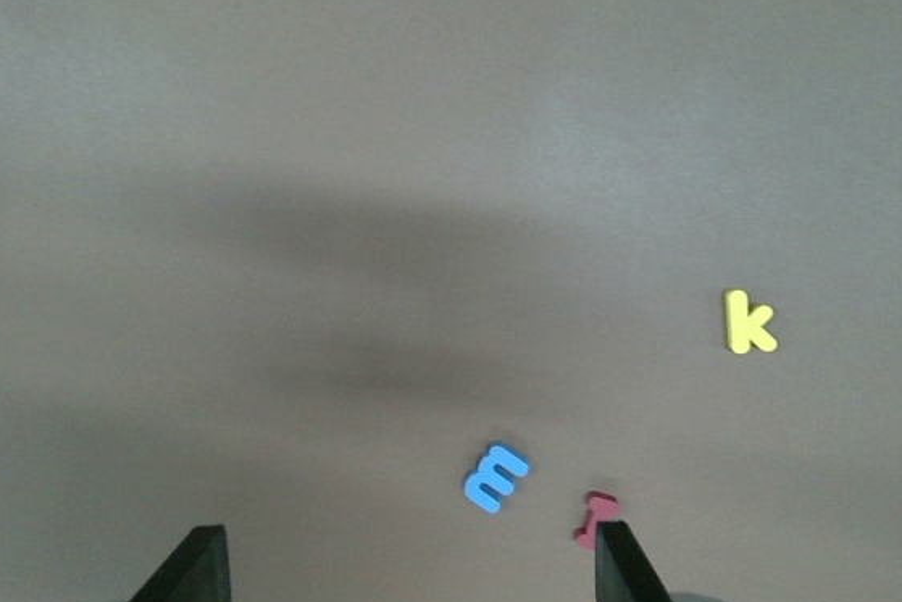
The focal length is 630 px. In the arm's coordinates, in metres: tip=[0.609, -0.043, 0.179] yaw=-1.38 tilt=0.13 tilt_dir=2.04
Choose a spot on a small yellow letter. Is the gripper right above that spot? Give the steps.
Small yellow letter: pixel (746, 325)
Spot straight below the gripper: (471, 363)
Gap right in the picture ≈ 0.141 m
Gap up in the picture ≈ 0.025 m
Picture right, in the arm's axes = (cos(yaw), sin(yaw)) = (cos(-1.38), sin(-1.38)) = (0.190, -0.982)
Picture up, in the arm's axes = (-sin(yaw), cos(yaw)) = (0.982, 0.190)
Move = gap right · picture right + gap up · picture up = 0.141 · (0.190, -0.982) + 0.025 · (0.982, 0.190) = (0.051, -0.134) m
Target = tip + move = (0.609, -0.043) + (0.051, -0.134) = (0.660, -0.177) m
Distance to move = √(0.051² + (-0.134)²) = 0.143 m
Lined up (within 0.02 m)? 0.143 ≥ 0.02, so no
